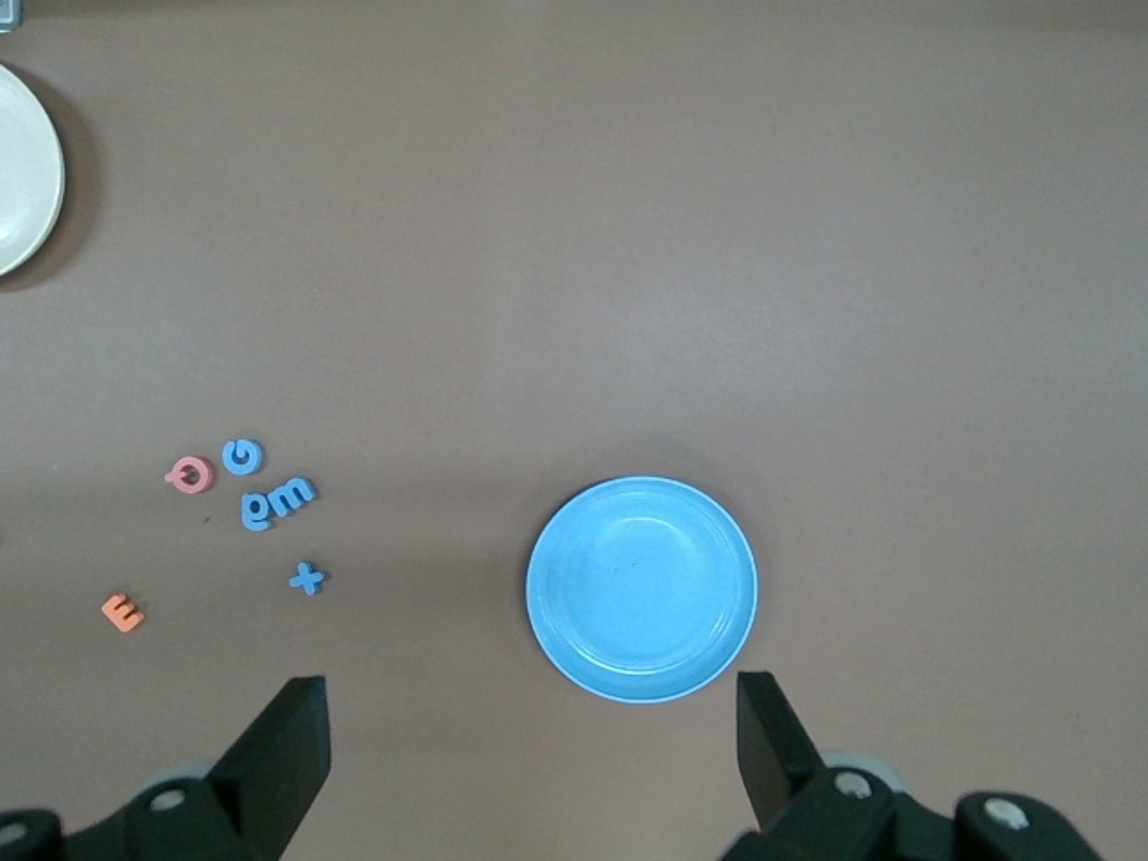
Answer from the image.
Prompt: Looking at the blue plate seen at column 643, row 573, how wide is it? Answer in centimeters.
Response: Side to side, the width of the blue plate seen at column 643, row 573 is about 19.5 centimeters.

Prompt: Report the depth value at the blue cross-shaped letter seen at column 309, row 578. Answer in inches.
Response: From the lens, the blue cross-shaped letter seen at column 309, row 578 is about 24.2 inches away.

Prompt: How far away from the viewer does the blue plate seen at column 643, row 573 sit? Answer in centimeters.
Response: The blue plate seen at column 643, row 573 is at a depth of 61.3 centimeters.

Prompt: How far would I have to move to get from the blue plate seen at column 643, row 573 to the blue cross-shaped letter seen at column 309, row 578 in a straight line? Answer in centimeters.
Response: A string stretched from the blue plate seen at column 643, row 573 to the blue cross-shaped letter seen at column 309, row 578 would measure 29.6 centimeters.

